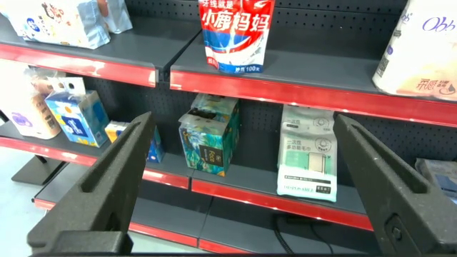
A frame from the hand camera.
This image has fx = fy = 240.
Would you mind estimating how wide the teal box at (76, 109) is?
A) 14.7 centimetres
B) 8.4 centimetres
A

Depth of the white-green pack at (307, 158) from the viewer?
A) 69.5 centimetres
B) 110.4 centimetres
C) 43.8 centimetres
A

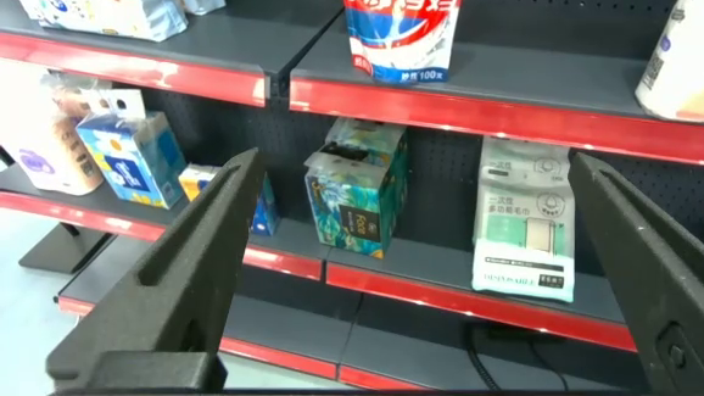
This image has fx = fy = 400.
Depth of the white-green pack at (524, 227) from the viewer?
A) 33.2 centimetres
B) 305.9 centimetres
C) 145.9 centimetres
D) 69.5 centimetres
D

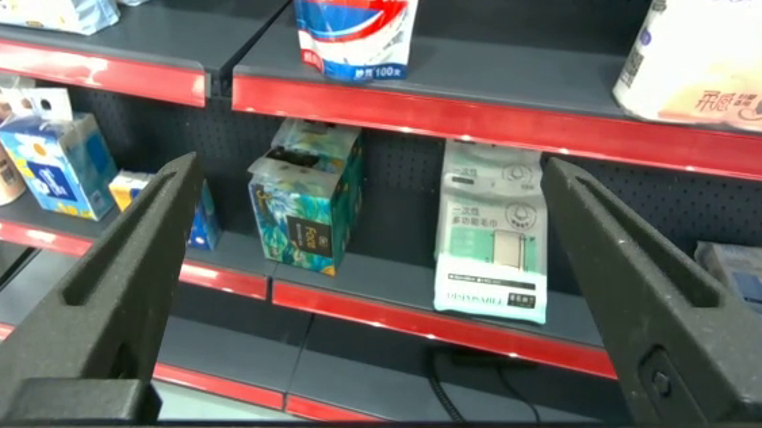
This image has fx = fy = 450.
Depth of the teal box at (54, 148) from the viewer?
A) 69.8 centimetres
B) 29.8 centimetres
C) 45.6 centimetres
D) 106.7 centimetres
A

